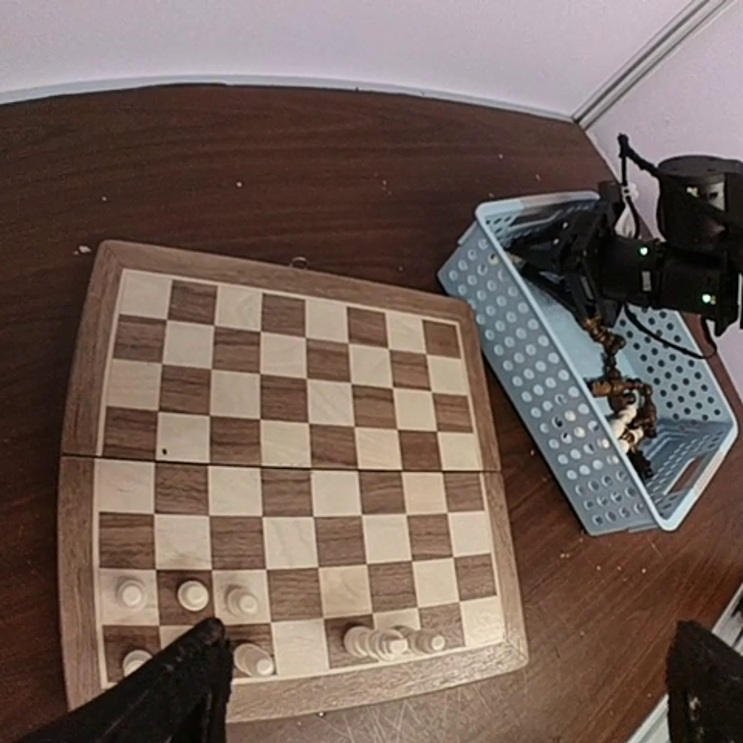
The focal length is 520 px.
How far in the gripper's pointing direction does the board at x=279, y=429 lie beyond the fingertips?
19.9 centimeters from the fingertips.
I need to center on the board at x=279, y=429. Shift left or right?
Left.
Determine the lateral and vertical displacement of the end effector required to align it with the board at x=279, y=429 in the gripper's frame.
The gripper should go 10.3 centimeters left and 6.0 centimeters down.
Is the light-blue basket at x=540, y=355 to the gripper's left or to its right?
It's right for the light-blue basket at x=540, y=355.
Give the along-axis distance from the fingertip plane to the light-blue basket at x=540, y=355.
Roughly 30.4 centimeters.
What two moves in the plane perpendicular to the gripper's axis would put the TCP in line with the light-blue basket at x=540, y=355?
It's 6.7 centimeters right and 5.2 centimeters down.
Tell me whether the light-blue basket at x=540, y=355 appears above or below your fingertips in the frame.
In the frame, the light-blue basket at x=540, y=355 is above the fingertips.
